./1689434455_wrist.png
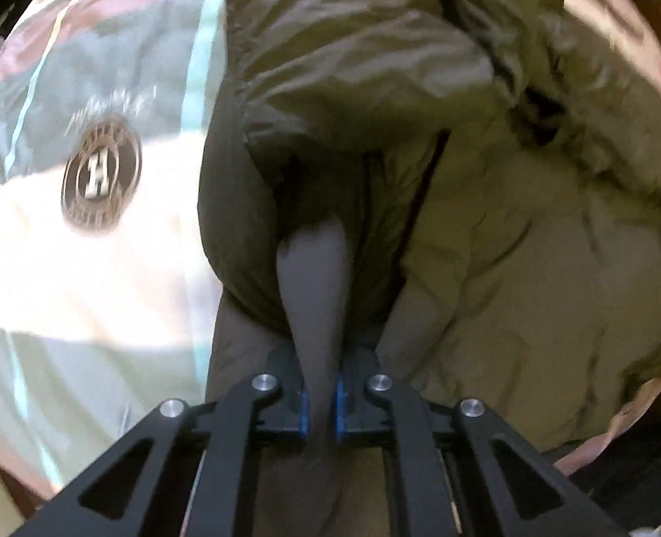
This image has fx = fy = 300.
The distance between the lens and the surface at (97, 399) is 15 cm.
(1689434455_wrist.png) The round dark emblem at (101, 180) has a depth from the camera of 15 cm.
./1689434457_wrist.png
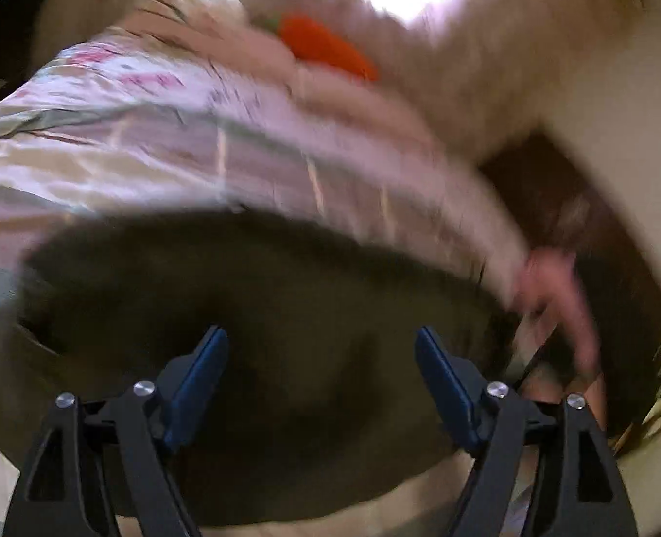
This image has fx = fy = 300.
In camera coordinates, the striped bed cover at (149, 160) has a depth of 39 cm.
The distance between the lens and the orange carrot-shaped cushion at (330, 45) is 97 cm.
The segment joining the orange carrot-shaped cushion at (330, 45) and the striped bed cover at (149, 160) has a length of 99 cm.
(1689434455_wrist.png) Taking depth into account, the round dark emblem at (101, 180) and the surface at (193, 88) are 9 cm apart.
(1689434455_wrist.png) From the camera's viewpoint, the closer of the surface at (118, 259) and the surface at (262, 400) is the surface at (262, 400).
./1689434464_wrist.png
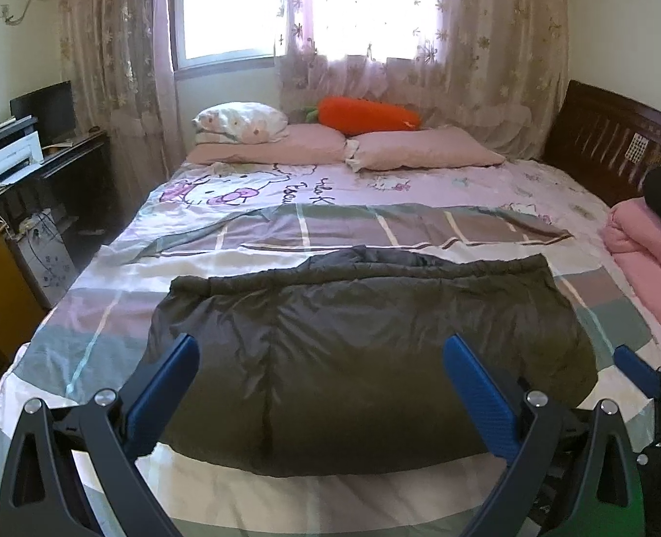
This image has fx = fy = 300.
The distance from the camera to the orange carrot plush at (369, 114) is 125 cm.
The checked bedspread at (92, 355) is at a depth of 39 cm.
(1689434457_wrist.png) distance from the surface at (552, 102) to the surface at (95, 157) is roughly 214 cm
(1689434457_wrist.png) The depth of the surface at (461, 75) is 118 cm.
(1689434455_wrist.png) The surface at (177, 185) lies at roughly 15 cm from the camera.
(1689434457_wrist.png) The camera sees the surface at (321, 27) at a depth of 95 cm.
